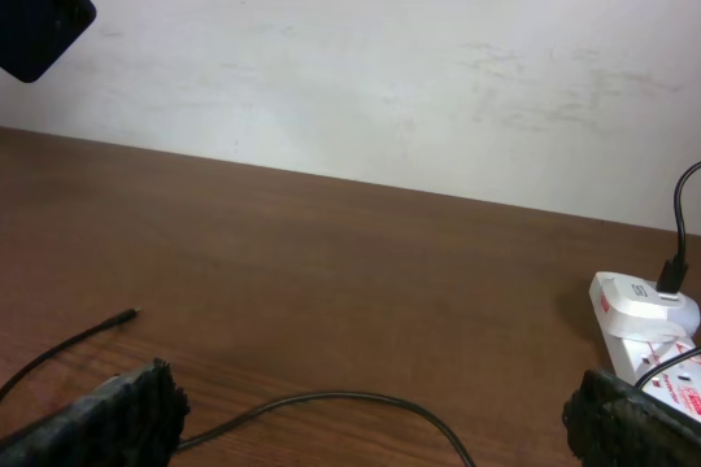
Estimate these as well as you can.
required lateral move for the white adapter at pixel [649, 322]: Right.
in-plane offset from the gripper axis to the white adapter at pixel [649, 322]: Right 8.2 inches and down 5.0 inches.
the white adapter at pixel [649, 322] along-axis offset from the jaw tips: 7.7 inches.
